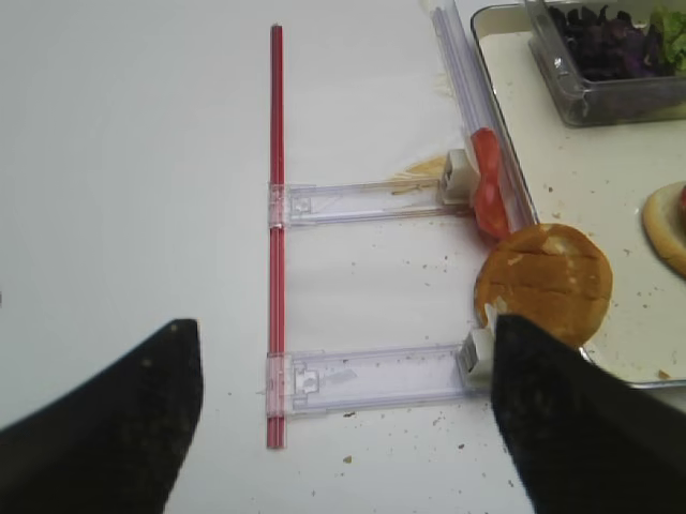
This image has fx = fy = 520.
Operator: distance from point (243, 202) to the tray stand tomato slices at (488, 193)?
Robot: 18.5 cm.
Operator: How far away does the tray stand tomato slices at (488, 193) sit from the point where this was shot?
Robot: 35.6 cm.
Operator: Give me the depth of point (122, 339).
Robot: 35.2 cm.
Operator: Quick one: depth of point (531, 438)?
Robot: 10.0 cm.
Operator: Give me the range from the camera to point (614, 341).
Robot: 33.9 cm.
